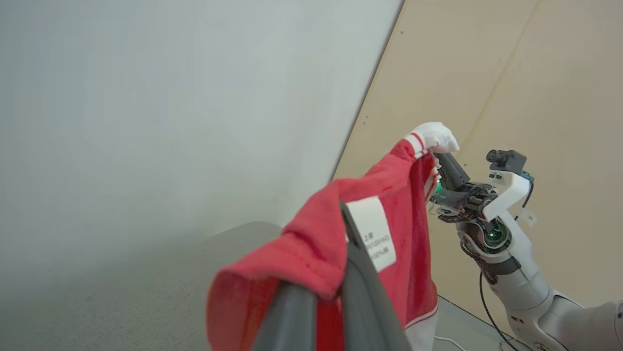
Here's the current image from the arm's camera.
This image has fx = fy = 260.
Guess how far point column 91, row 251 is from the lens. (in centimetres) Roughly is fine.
approx. 59 centimetres

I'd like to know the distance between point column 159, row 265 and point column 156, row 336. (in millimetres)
approx. 182 millimetres

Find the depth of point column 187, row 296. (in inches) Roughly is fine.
approx. 19 inches

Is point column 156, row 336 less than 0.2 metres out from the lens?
no

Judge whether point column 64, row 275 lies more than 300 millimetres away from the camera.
yes

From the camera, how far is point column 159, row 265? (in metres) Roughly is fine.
approx. 0.54 metres

